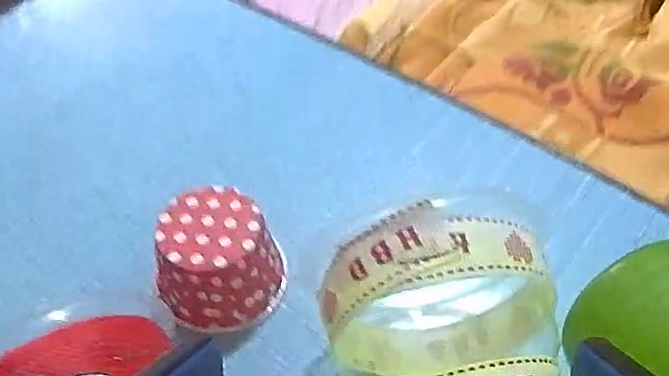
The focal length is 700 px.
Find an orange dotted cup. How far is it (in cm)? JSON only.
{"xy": [223, 273], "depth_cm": 21.2}
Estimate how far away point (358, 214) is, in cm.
26.7
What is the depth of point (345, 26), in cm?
84.4
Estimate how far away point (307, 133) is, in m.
0.298
